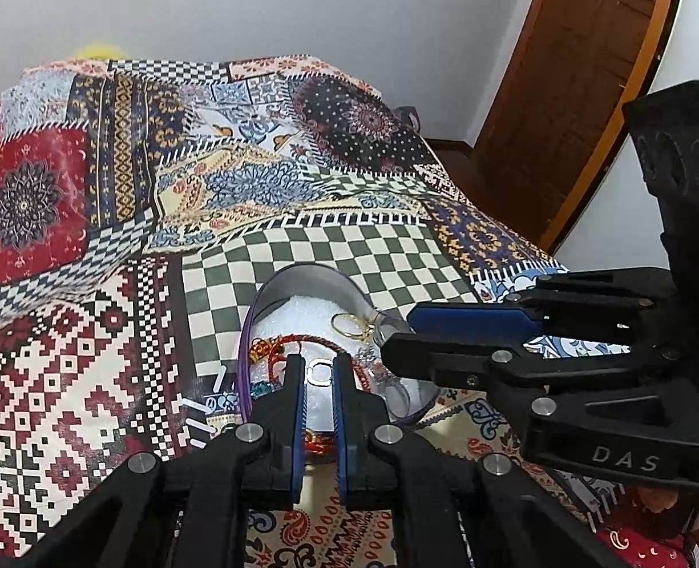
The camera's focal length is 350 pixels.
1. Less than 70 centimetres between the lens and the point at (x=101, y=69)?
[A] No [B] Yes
B
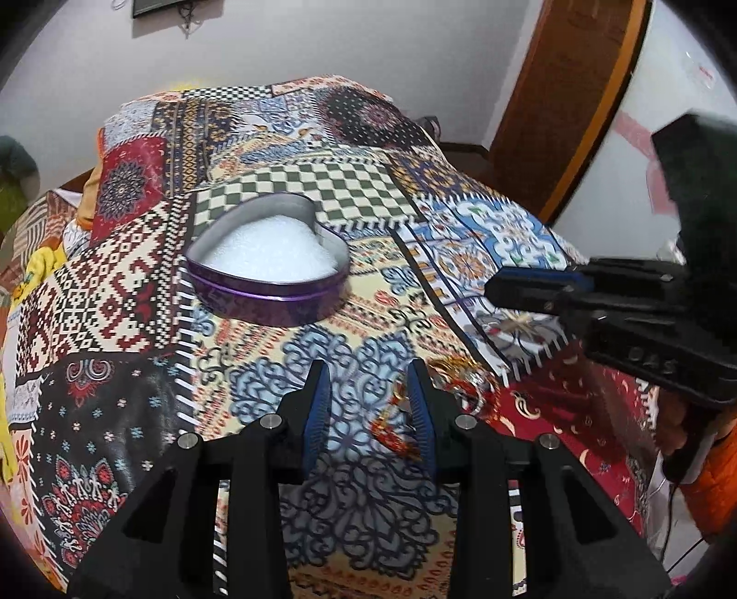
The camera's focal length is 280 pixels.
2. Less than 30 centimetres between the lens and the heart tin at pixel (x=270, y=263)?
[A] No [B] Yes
B
